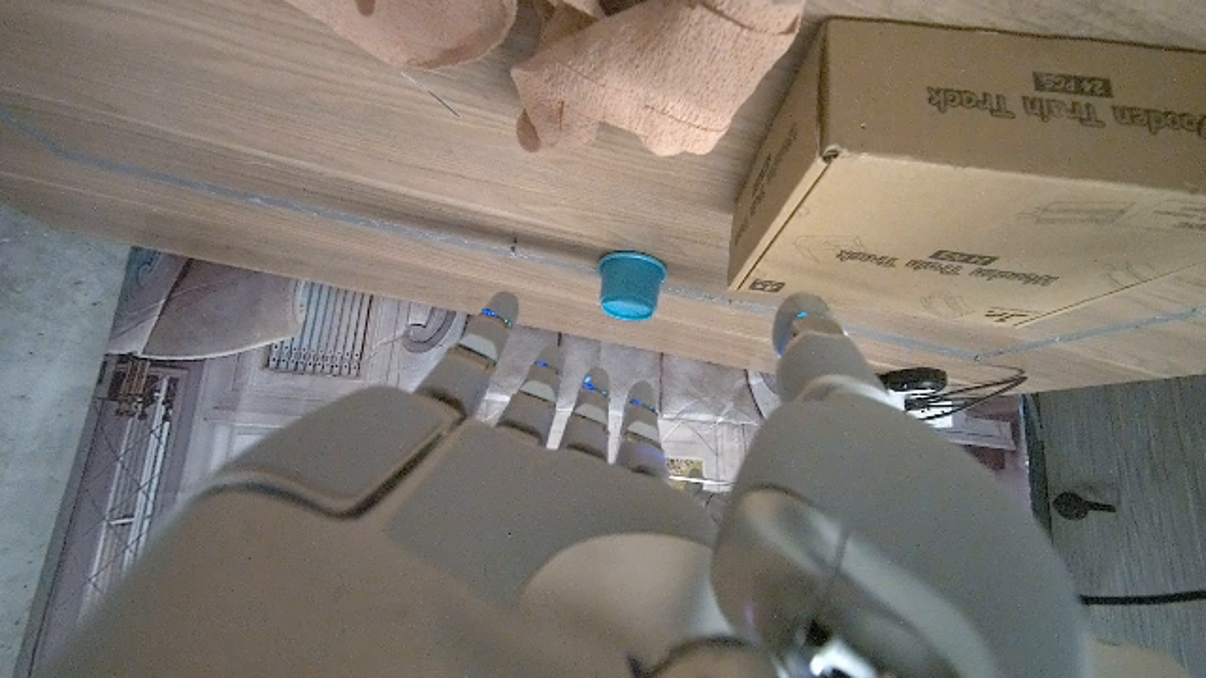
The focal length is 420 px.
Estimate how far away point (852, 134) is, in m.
0.169
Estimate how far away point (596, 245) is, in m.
0.412
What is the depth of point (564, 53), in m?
0.182
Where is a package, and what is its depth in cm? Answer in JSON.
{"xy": [973, 191], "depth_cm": 18.1}
